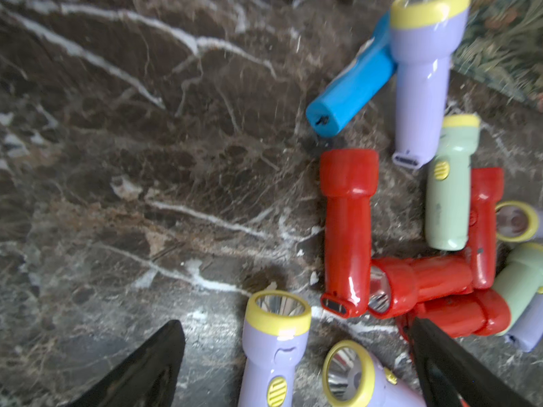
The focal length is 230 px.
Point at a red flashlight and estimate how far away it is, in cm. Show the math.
Location: (348, 167)
Opposite edges: (349, 149), (349, 317)
Apparent size = 317 − 149 = 168 px
True size ≈ 11.5 cm
Depth = focal length × true size ÷ apparent size = 230 × 11.5 ÷ 168 = 15.7 cm
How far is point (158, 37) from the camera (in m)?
0.150
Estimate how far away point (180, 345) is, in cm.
9.2
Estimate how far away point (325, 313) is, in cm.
20.3
